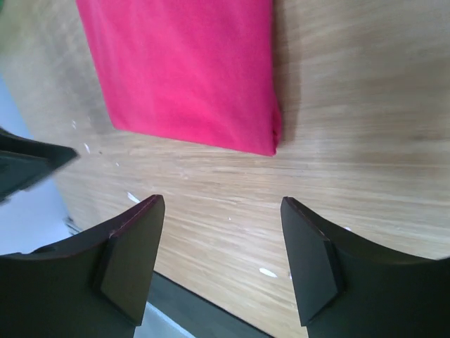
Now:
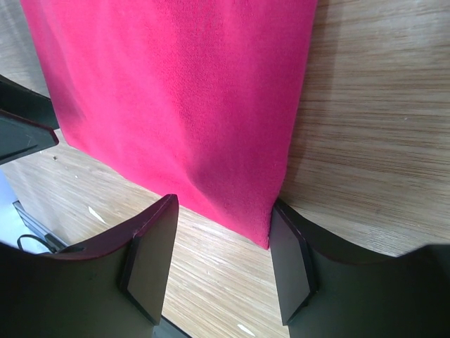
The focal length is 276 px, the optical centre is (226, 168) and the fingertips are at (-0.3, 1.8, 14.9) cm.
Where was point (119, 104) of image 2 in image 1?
[151, 66]
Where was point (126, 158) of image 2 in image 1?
[157, 113]
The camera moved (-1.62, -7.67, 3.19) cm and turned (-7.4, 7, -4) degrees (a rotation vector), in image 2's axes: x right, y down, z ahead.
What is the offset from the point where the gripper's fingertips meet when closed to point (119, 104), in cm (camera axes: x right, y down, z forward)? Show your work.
Match in image 1: (151, 66)
Lens distortion: small
Corrected for the turn = (151, 66) rotated by (7.4, -7, 4) degrees = (117, 11)
Disparity in y = 11 - 104 = -93 px
Pixels from centre = 11 - 168 = -157 px
Depth = (focal length · move down - pixels from centre · move ahead) / disparity = (276 · (-7.67) - (-157) · 3.19) / (-93) = (-2116.92 - (-500.83)) / (-93) = -1616.09 / (-93) = 17.4 cm
Right of the camera = (x - centre x) · depth / focal length = (119 - 226) · 17.4 / 276 = -6.7 cm
Down from the camera = (y - centre y) · depth / focal length = (104 - 168) · 17.4 / 276 = -4.0 cm
Offset = (right, down, depth) - fingertips = (-6.7, -4.0, 17.4) - (-0.3, 1.8, 14.9) = (-6.4, -5.8, 2.5) cm
Between the fingers? no
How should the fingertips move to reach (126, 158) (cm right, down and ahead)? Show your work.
Match in image 1: (157, 113)
Lens distortion: small
Corrected for the turn = (157, 113) rotated by (7.4, -7, 4) degrees = (122, 65)
Disparity in y = 65 - 158 = -93 px
Pixels from centre = 65 - 168 = -103 px
Depth = (focal length · move down - pixels from centre · move ahead) / disparity = (276 · (-7.67) - (-103) · 3.19) / (-93) = (-2116.92 - (-328.57)) / (-93) = -1788.35 / (-93) = 19.2 cm
Right of the camera = (x - centre x) · depth / focal length = (126 - 226) · 19.2 / 276 = -7.0 cm
Down from the camera = (y - centre y) · depth / focal length = (158 - 168) · 19.2 / 276 = -0.7 cm
Offset = (right, down, depth) - fingertips = (-7.0, -0.7, 19.2) - (-0.3, 1.8, 14.9) = (-6.7, -2.5, 4.3) cm
Between the fingers? no
